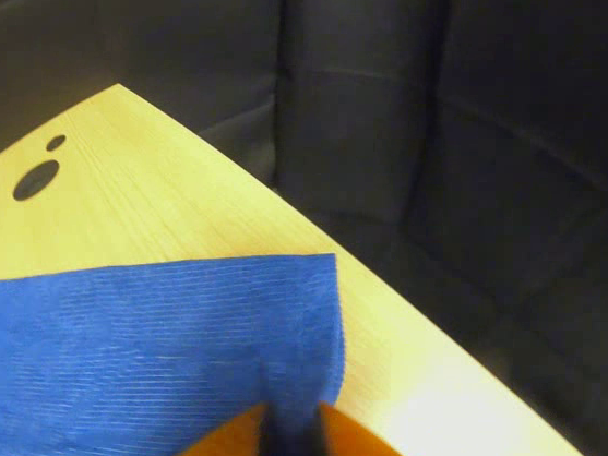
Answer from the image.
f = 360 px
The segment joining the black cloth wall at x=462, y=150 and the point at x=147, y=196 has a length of 50.0 cm.
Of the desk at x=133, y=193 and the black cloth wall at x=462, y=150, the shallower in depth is the desk.
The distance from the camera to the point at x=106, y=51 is 38.4 cm.
